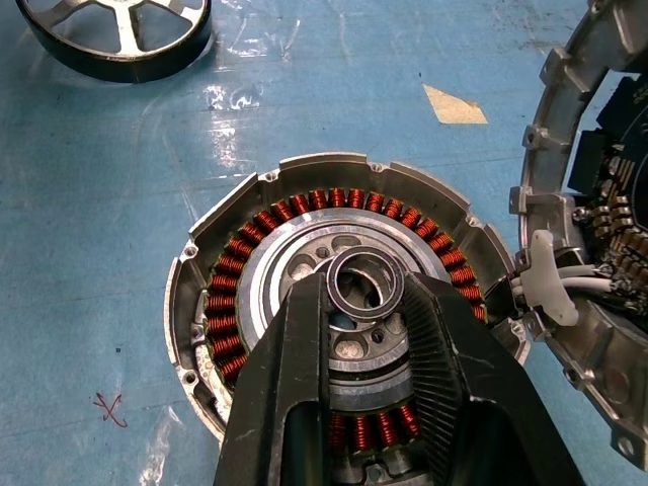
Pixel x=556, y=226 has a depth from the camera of 4 in.
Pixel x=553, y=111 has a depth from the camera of 4 in.
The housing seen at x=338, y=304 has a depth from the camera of 4 in.
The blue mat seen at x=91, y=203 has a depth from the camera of 6 in.
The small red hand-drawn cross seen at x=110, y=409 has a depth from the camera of 5 in.
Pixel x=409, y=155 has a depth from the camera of 7 in.
